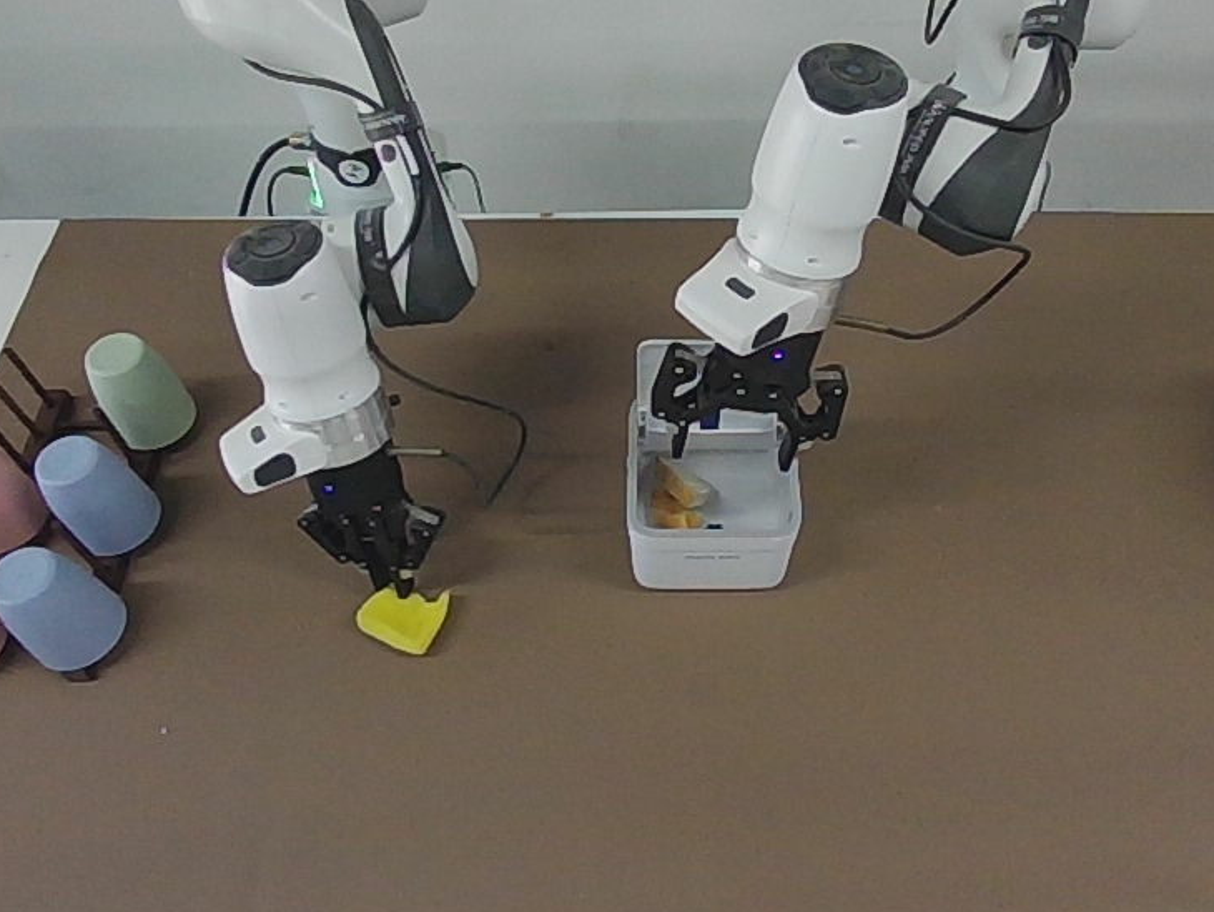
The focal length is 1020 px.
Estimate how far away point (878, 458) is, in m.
1.048
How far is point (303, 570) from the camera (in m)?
0.958
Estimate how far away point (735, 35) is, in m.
1.768
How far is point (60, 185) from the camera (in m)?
1.950
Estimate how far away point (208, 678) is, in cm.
89.9
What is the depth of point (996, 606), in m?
0.951
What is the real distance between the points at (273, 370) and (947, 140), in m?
0.500
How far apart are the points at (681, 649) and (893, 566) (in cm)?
22.0
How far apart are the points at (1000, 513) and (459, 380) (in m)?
0.579
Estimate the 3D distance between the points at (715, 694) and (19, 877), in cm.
57.0
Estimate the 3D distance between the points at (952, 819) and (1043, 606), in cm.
22.3
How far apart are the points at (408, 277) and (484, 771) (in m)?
0.414
